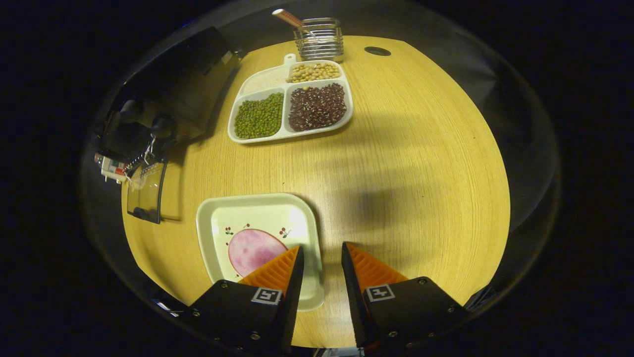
Prompt: Tell me the distance from the viewpoint to the square plate seen at x=304, y=223.
[A] 0.08 m [B] 0.17 m [C] 0.04 m [D] 0.34 m
Response: B

Prompt: Depth reading at the point at x=326, y=262?
[A] 0.16 m [B] 0.11 m
Response: A

Prompt: how far away is the point at x=327, y=208 from the camera in this shot
[A] 0.17 m [B] 0.31 m
Response: A

Prompt: From this vantage point, how far off is the point at x=241, y=187?
[A] 0.19 m [B] 0.13 m
Response: A

Prompt: Along the viewing direction, how far away is the point at x=311, y=177?
[A] 0.18 m [B] 0.13 m
Response: A

Prompt: Range to the point at x=383, y=112?
[A] 0.55 m [B] 0.93 m [C] 0.32 m [D] 0.19 m
Response: D

Prompt: how far away is the point at x=361, y=244 from the camera in this shot
[A] 0.32 m [B] 0.08 m [C] 0.04 m [D] 0.16 m
Response: D

